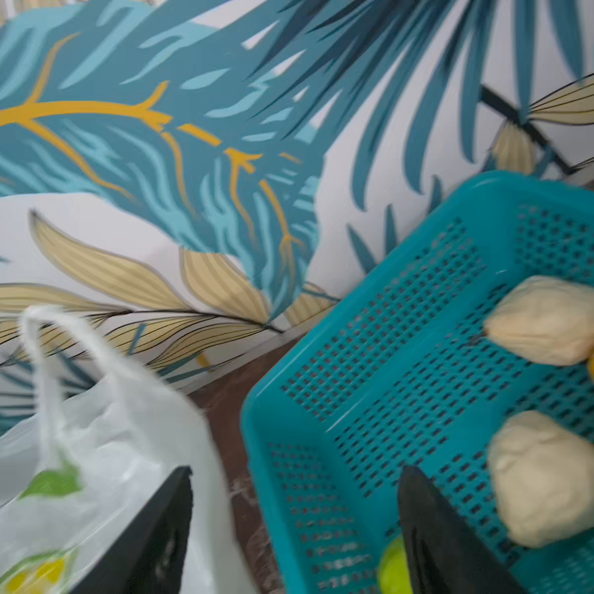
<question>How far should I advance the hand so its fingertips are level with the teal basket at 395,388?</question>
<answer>The teal basket at 395,388 is 23.3 cm ahead.</answer>
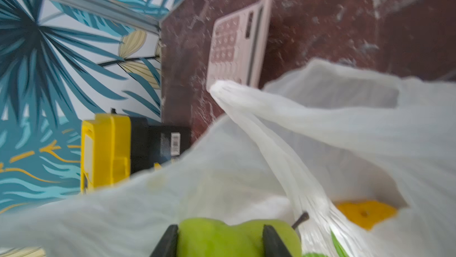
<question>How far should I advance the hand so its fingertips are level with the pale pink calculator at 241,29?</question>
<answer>The pale pink calculator at 241,29 is 24.4 cm ahead.</answer>
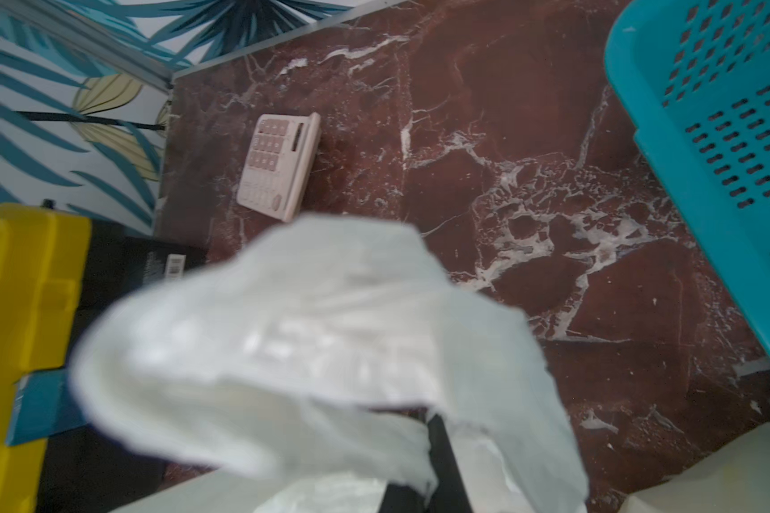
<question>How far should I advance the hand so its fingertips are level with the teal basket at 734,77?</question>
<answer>The teal basket at 734,77 is 19.0 cm ahead.</answer>
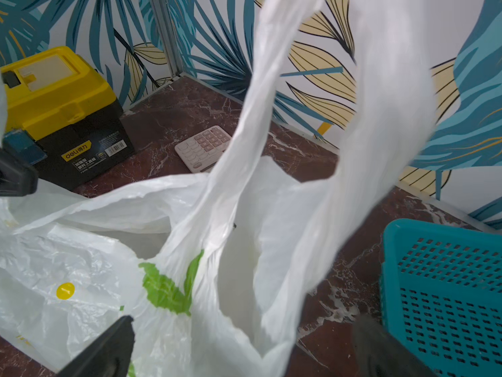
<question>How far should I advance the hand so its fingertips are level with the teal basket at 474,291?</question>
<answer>The teal basket at 474,291 is 18.2 cm ahead.</answer>
